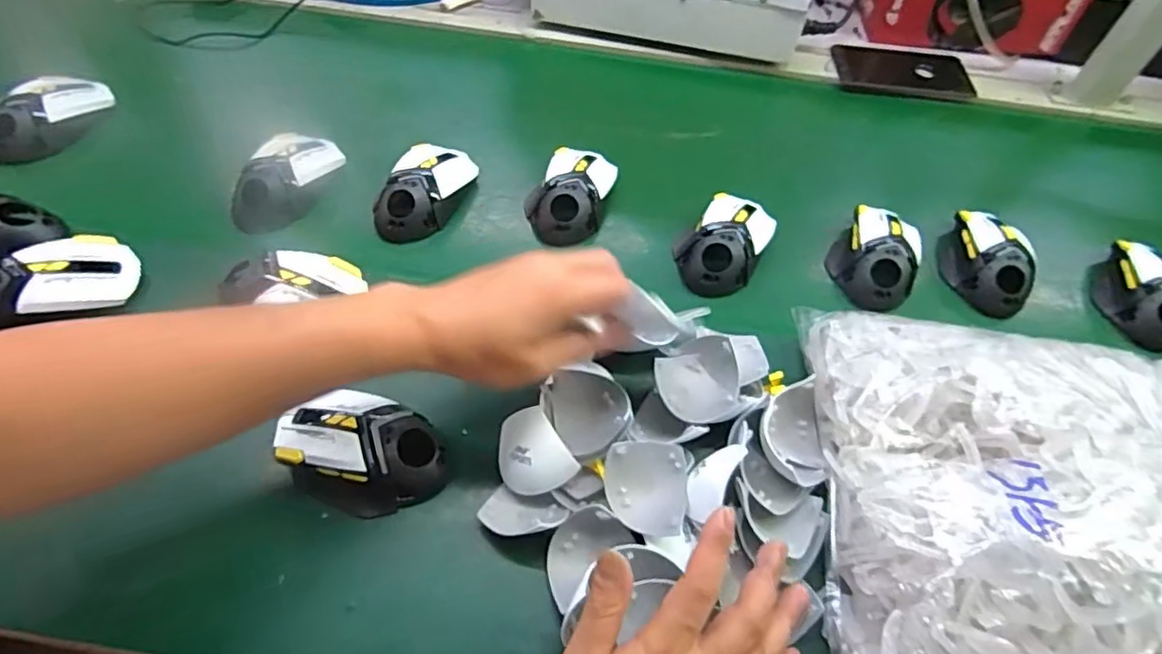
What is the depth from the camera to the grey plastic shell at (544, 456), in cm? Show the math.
Opposite edges: (507, 416), (557, 488)
Actual size across the view: about 5.8 cm
Size in the image = sqrt((557 - 507)^2 + (488 - 416)^2) = 88 px
Focal length: about 620 px
Distance = focal length * actual size / size in the image = 620 * 5.8 / 88 = 40.9 cm
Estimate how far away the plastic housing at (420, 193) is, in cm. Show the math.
Opposite edges: (453, 148), (389, 243)
Actual size across the view: about 10.6 cm
Size in the image = sqrt((453 - 389)^2 + (243 - 148)^2) = 115 px
Distance = focal length * actual size / size in the image = 620 * 10.6 / 115 = 57.1 cm
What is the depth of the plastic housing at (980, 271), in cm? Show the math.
Opposite edges: (939, 236), (1032, 289)
Actual size across the view: about 9.8 cm
Size in the image = sqrt((1032 - 939)^2 + (289 - 236)^2) = 107 px
Distance = focal length * actual size / size in the image = 620 * 9.8 / 107 = 56.8 cm
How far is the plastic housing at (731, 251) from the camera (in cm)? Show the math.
Opposite edges: (758, 203), (692, 293)
Actual size across the view: about 10.1 cm
Size in the image = sqrt((758 - 692)^2 + (293 - 203)^2) = 112 px
Distance = focal length * actual size / size in the image = 620 * 10.1 / 112 = 55.9 cm
